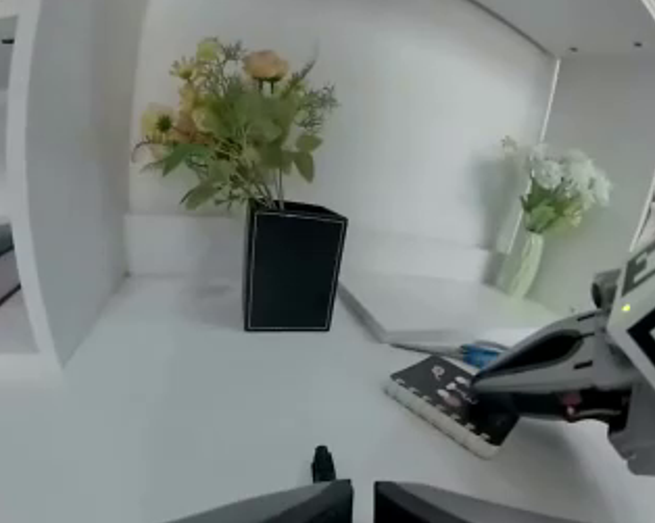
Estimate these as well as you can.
Input: In this photo, does the spot at pixel (403, 213) lie less than 30 centimeters from the point the shot was taken from? Reply YES or NO.
Output: NO
Input: closer one? the spot at pixel (530, 63) / the spot at pixel (230, 299)
Output: the spot at pixel (230, 299)
Input: distance camera the spot at pixel (505, 219)
Measure in centimeters. Round it.
Output: 59 centimeters
Input: How far does the spot at pixel (353, 444) lie from the point of view of this shot? Measure in centimeters. Round it.
Output: 17 centimeters
